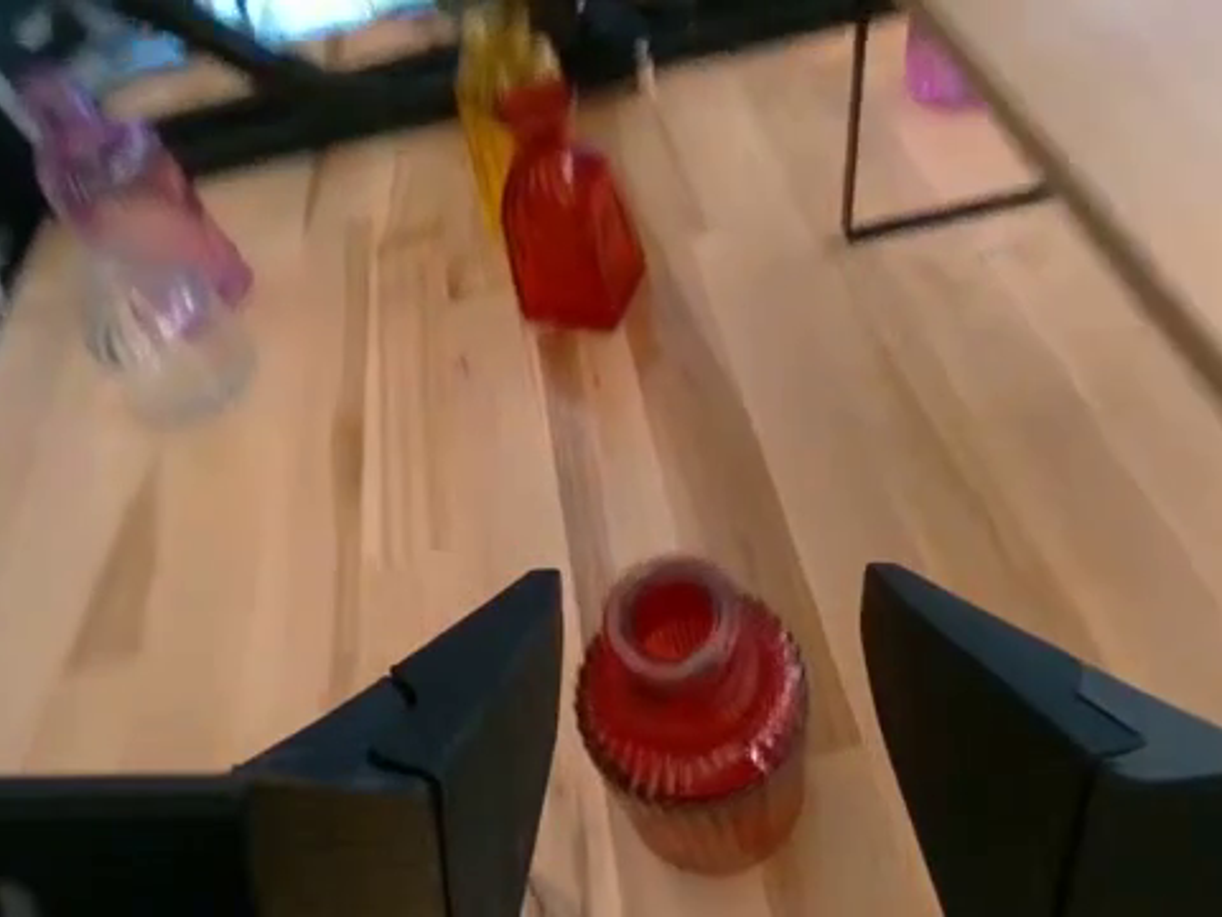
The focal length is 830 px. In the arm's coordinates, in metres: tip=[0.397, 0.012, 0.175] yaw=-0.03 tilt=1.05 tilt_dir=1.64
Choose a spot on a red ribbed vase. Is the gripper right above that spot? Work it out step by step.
Red ribbed vase: at (683, 694)
Spot straight below the gripper: (768, 898)
Gap right in the picture ≈ -0.012 m
Gap up in the picture ≈ 0.018 m
Picture right, in the arm's axes = (cos(yaw), sin(yaw)) = (cos(-0.03), sin(-0.03)) = (1.000, -0.030)
Picture up, in the arm's axes = (-sin(yaw), cos(yaw)) = (0.030, 1.000)
Move = gap right × picture right + gap up × picture up = -0.012 × (1.000, -0.030) + 0.018 × (0.030, 1.000) = (-0.011, 0.018) m
Goal = tip + move = (0.397, 0.012) + (-0.011, 0.018) = (0.386, 0.030) m
Distance to move = √((-0.011)² + 0.018²) = 0.021 m
Lined up (within 0.02 m)? 0.021 ≥ 0.02, so no
